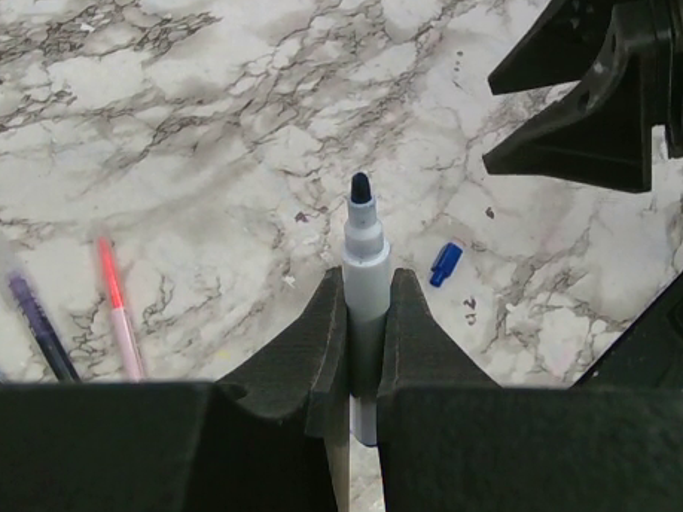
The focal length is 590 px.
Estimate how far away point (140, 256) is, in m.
0.350
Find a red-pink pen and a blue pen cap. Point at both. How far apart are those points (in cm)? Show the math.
Red-pink pen: at (104, 249), depth ≈ 34.2 cm
Blue pen cap: at (442, 268), depth ≈ 41.9 cm
Difference across the image ≈ 20.5 cm
Depth difference = 41.9 − 34.2 = 7.7 cm
Straight-line distance = √(difference across the image² + depth difference²) = √(20.5² + 7.7²) = 21.9 cm
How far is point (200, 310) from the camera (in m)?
0.351
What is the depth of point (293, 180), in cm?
41.0
